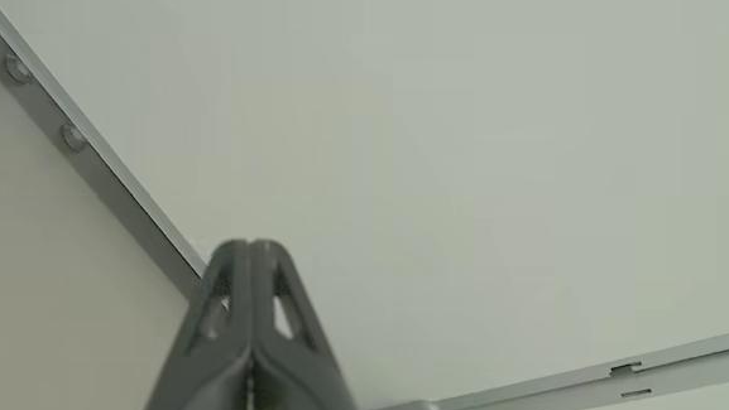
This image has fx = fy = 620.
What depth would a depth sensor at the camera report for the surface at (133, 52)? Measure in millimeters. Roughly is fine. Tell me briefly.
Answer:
Somewhere near 590 millimetres.
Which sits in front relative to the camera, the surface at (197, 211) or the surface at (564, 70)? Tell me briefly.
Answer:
The surface at (564, 70) is closest.
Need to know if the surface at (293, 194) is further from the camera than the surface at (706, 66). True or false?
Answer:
true
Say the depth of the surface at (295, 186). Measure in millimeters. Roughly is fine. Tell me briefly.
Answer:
Looks like 678 millimetres.
